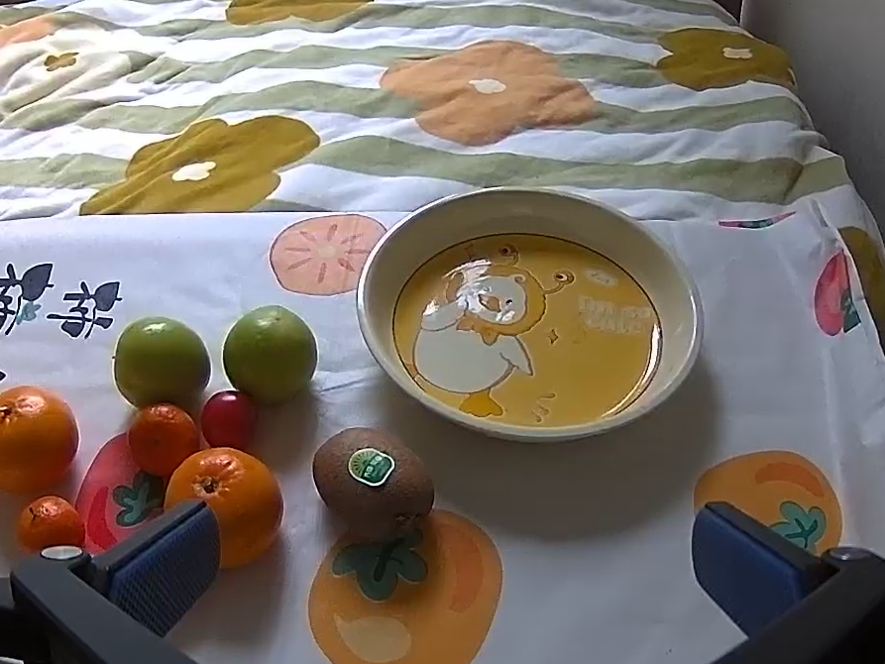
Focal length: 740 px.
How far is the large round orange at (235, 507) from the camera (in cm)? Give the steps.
Real size ≈ 5.7 cm
Opposite edges: (188, 457), (270, 544)
Size in the image = √((270 − 188)² + (544 − 457)²) = 120 px
Distance from the camera = focal length × real size ÷ size in the image = 740 × 5.7 ÷ 120 = 35.1 cm
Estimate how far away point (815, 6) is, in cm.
109.3
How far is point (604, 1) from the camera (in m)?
1.15
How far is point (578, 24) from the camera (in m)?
1.09
